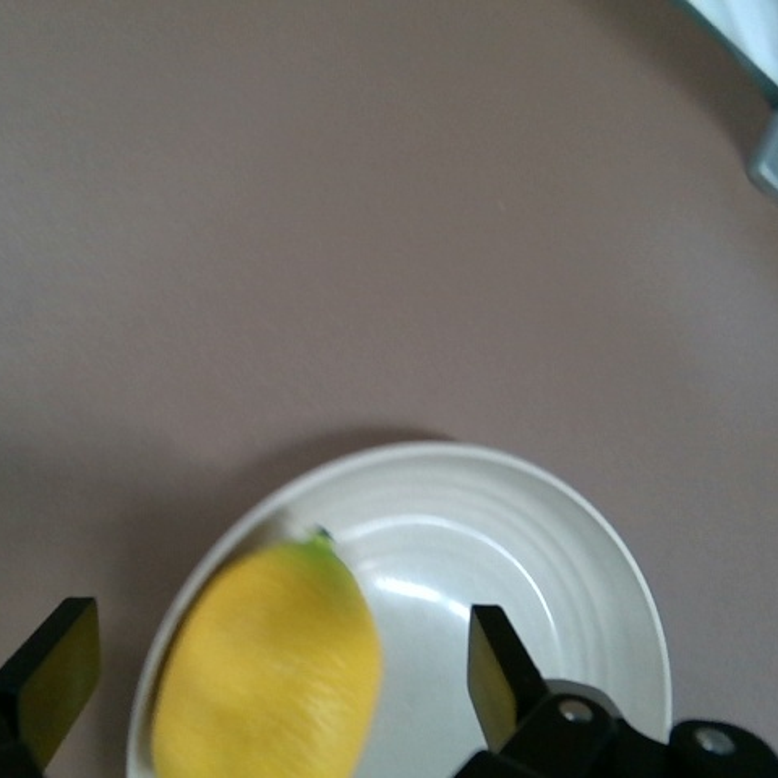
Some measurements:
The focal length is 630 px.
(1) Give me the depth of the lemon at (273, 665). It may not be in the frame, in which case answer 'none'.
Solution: It's 6.3 inches away.
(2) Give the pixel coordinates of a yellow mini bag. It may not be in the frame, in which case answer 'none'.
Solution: none
